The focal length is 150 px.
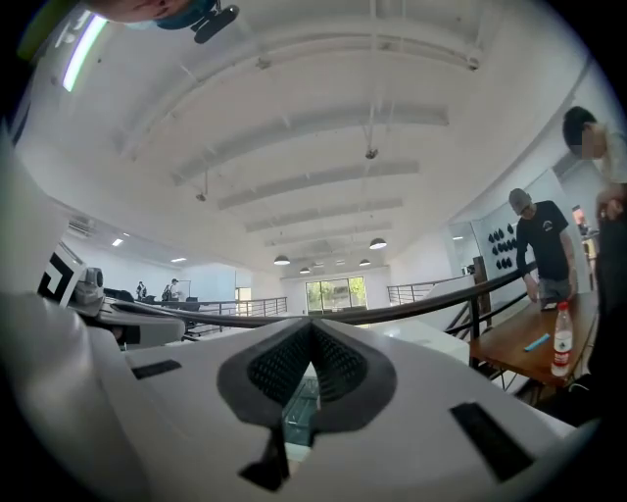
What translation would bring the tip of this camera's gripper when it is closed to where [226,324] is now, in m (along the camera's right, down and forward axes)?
(-0.613, 0.482, 0.769)

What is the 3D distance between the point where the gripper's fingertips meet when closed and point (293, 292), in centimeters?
735.5

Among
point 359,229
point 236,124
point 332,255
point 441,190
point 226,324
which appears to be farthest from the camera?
point 332,255

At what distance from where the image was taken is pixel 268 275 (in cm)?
676.5

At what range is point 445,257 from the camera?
9.448ft

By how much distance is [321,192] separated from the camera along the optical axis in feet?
12.492

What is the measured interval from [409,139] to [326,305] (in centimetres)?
682.8

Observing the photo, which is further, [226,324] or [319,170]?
[319,170]

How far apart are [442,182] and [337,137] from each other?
92.41 inches

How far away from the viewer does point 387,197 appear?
13.430 feet

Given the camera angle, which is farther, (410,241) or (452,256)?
(410,241)

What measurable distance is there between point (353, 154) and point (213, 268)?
6.680 metres

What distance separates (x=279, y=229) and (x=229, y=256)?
2206 mm

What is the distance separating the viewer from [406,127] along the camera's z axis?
6.372 ft

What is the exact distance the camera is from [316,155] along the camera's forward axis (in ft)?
8.789

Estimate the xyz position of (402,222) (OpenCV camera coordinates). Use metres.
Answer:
(3.067, -0.908, 4.734)

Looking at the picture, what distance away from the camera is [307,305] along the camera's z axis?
6846mm

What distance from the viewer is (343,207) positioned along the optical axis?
4593 millimetres

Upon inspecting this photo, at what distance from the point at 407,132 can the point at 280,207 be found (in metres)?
3.647

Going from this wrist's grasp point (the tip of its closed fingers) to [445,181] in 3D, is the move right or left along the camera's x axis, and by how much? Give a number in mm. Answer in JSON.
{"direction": "right", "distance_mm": 2657}

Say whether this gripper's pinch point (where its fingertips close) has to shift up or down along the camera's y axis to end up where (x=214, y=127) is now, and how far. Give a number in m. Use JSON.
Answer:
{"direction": "up", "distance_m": 1.975}

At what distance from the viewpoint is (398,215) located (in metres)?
4.838

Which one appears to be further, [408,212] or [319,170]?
[408,212]

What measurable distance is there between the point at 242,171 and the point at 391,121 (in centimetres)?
296.9

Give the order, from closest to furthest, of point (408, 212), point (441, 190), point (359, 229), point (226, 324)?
point (226, 324) < point (441, 190) < point (408, 212) < point (359, 229)

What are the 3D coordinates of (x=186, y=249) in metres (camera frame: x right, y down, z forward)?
(-5.177, 0.072, 4.829)

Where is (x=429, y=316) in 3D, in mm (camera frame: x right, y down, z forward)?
(1778, 1066, 1836)
